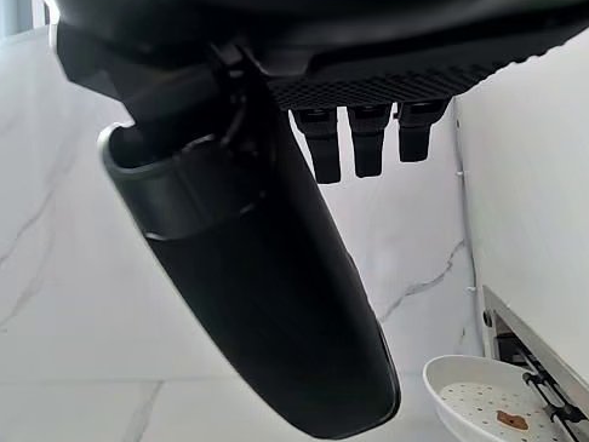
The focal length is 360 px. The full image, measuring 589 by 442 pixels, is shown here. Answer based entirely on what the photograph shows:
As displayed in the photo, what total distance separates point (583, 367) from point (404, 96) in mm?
248

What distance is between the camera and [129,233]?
75.4 centimetres

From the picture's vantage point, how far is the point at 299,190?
0.209 feet

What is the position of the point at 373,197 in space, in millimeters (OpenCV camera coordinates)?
(141, -41, 634)

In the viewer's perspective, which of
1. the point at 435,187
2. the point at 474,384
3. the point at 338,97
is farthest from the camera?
the point at 435,187

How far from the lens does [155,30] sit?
0.050m

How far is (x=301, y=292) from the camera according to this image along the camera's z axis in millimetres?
67

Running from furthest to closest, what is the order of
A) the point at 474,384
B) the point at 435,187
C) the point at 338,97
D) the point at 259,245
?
the point at 435,187 → the point at 474,384 → the point at 338,97 → the point at 259,245

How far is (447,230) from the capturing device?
0.586 meters

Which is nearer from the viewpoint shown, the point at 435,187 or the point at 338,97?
the point at 338,97

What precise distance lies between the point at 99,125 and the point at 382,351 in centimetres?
85.8

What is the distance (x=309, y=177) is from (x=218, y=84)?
0.022 meters

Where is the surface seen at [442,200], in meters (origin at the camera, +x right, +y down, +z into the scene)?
(0.250, -0.034, 0.591)

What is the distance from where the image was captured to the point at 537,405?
34.4 cm

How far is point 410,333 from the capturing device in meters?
0.601

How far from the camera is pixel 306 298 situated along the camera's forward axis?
67mm

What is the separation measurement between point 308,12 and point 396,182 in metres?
0.601

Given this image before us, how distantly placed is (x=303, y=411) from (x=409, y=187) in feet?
1.894

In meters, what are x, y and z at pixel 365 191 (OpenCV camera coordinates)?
(0.127, -0.052, 0.640)

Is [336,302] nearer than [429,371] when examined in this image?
Yes

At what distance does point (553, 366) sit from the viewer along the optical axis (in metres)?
0.272

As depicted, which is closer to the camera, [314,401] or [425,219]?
[314,401]

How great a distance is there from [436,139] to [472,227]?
162mm
